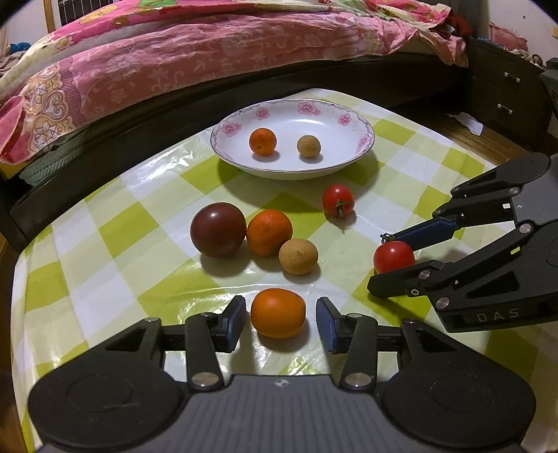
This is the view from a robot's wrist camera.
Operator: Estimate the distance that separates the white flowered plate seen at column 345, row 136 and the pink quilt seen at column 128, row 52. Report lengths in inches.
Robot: About 11.8 in.
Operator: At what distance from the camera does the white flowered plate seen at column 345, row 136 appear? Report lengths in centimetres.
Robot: About 28.6 cm.
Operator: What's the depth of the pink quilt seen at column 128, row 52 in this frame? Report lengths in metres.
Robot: About 0.220 m.
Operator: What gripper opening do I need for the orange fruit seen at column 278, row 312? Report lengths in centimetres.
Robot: About 3.1 cm.
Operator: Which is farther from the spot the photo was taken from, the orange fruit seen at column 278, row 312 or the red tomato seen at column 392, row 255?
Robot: The red tomato.
